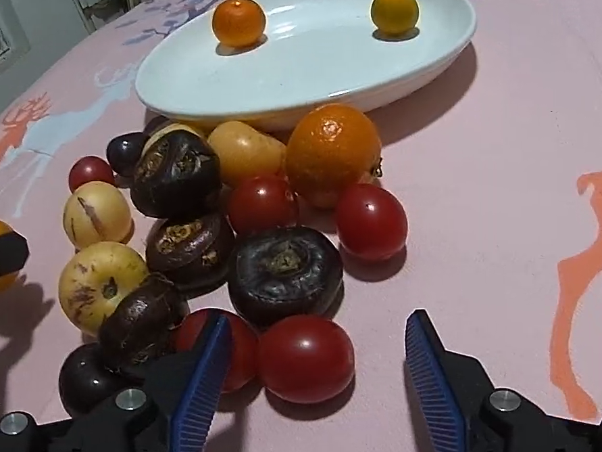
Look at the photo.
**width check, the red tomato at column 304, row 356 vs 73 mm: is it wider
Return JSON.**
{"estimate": false}

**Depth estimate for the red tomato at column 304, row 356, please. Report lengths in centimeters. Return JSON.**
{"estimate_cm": 12}

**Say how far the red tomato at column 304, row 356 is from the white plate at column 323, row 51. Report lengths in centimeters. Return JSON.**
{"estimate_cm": 25}

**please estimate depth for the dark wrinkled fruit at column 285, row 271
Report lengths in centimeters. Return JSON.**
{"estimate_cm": 15}

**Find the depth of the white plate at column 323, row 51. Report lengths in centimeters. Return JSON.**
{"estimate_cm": 31}

